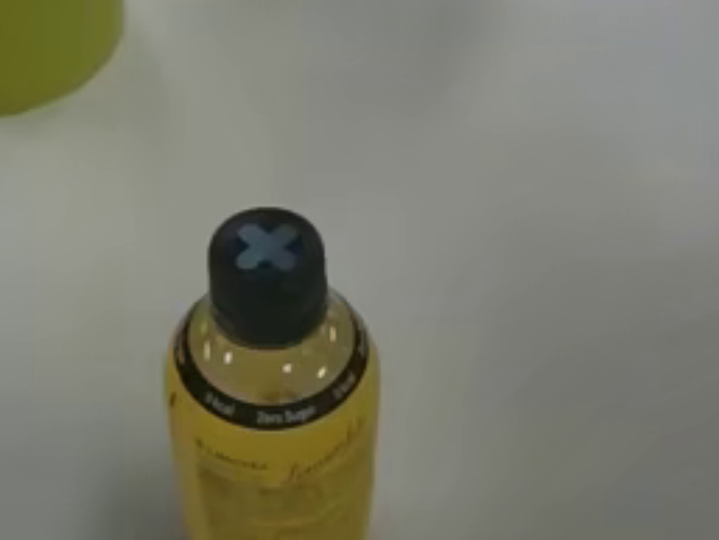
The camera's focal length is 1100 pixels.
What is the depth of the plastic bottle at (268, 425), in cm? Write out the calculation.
True size ≈ 6.0 cm
Endpoints: (169, 425), (376, 425)
Size in pixels = 376 − 169 = 207 px
Depth = focal length × true size / size in pixels = 1100 × 6.0 / 207 = 31.9 cm
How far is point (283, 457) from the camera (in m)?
0.306
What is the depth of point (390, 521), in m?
0.465
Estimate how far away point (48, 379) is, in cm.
48.9
